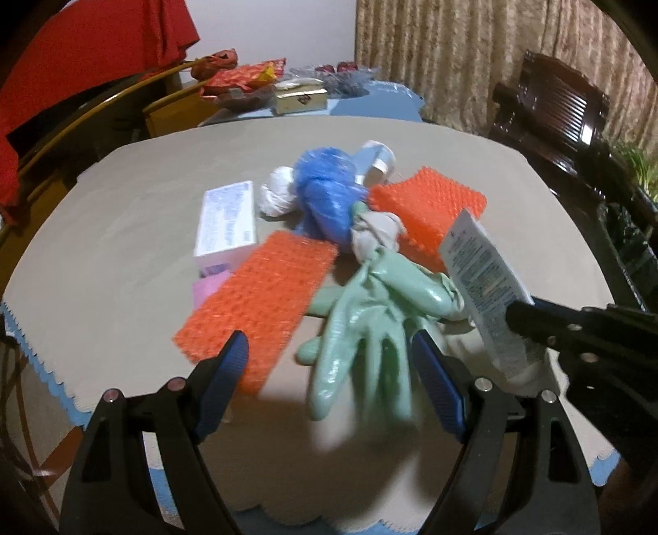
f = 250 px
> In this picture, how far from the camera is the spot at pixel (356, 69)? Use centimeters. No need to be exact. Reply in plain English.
The distance between the lens and the spot at pixel (356, 69) is 60 cm.
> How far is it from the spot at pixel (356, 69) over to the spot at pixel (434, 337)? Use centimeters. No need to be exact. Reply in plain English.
The vector from the spot at pixel (356, 69) to the spot at pixel (434, 337) has a length of 79 cm.
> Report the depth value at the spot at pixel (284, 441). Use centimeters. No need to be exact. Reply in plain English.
The spot at pixel (284, 441) has a depth from the camera of 13 cm.
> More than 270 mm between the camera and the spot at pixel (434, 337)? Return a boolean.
False
